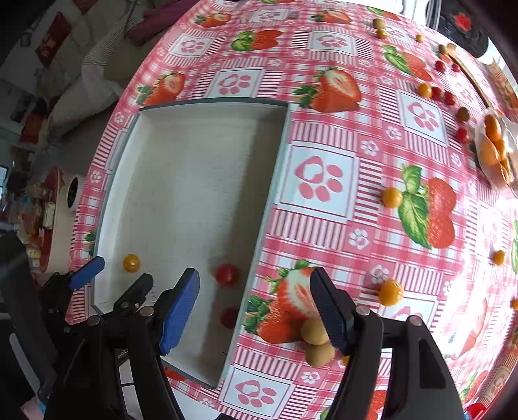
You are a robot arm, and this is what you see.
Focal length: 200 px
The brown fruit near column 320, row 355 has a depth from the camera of 13.5 centimeters.
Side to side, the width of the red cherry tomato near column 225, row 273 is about 2.0 centimeters.
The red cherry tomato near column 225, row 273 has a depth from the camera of 17.6 centimeters.
